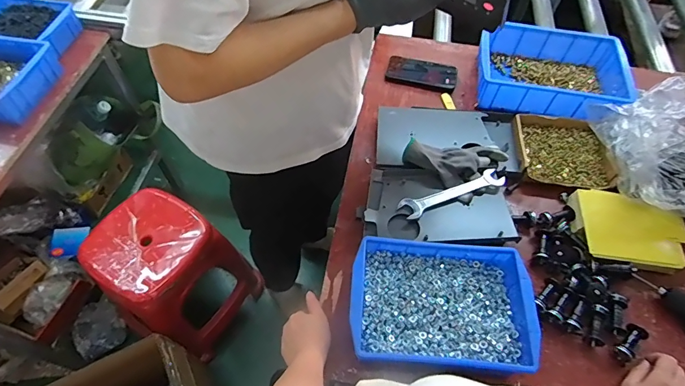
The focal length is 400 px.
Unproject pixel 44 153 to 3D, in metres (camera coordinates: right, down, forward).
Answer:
(-0.920, -0.121, 1.235)

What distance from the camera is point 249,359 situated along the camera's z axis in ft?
4.67

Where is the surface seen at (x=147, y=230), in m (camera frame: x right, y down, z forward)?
(-0.512, 0.099, 1.053)

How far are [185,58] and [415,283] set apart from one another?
0.44 m

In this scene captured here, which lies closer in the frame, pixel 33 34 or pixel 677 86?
pixel 677 86

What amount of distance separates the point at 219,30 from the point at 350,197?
0.39m

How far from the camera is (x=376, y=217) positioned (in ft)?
2.21

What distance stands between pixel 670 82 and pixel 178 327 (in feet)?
3.88

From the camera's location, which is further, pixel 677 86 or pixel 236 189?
pixel 236 189

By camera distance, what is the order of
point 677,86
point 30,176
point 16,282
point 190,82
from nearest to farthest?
point 190,82 < point 677,86 < point 16,282 < point 30,176

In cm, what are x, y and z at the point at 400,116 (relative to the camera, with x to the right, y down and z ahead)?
(12.0, -15.7, 82.1)

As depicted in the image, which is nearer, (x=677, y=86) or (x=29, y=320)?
(x=677, y=86)

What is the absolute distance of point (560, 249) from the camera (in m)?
0.66

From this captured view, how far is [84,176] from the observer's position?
1.22 metres

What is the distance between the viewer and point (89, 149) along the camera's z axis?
115.9 centimetres

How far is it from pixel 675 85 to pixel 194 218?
1049mm

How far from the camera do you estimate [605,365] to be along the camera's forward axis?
595 mm

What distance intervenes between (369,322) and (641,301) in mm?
461

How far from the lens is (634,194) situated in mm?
683

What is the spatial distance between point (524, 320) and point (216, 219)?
137.9cm

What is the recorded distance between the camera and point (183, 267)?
1.01 m

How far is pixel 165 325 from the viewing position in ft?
3.40

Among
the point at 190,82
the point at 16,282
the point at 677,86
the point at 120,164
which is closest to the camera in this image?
the point at 190,82
